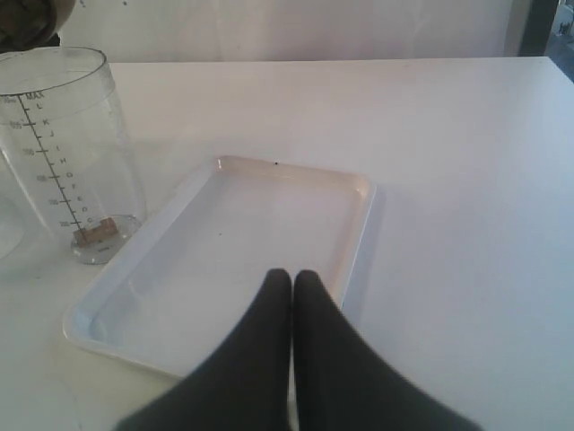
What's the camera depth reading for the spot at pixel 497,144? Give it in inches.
around 17.2 inches
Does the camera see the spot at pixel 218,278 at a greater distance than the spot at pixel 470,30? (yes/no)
no
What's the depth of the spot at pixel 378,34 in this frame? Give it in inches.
around 24.9 inches
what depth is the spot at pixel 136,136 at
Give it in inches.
around 19.7 inches
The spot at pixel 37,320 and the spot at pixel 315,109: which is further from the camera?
the spot at pixel 315,109
